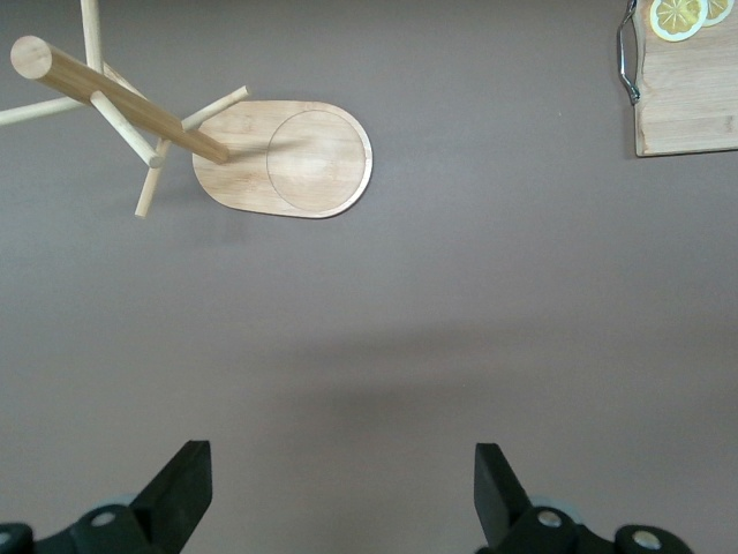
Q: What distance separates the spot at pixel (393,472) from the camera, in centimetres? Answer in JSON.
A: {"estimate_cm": 57.1}
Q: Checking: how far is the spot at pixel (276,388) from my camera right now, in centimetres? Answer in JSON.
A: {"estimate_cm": 56.9}
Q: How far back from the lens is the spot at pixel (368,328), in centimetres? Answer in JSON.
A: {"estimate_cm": 55.7}
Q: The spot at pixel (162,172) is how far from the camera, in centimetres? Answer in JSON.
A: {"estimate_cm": 55.3}
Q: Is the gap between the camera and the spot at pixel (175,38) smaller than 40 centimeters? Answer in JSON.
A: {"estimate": false}
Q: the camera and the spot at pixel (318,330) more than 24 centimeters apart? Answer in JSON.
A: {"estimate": true}
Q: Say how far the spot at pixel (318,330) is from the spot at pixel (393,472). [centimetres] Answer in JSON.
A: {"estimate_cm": 20.7}
